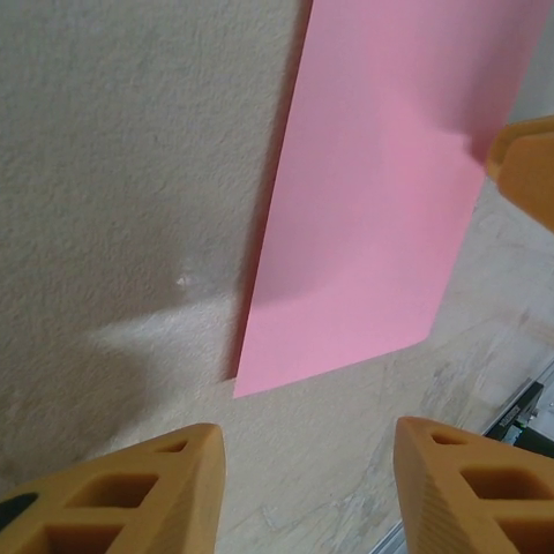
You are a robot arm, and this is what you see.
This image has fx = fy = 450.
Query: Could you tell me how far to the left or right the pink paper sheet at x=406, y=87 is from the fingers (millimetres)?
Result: Right by 27 millimeters
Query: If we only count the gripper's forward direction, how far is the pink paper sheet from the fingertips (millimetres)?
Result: 60 millimeters
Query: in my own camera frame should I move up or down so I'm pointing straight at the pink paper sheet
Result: Up
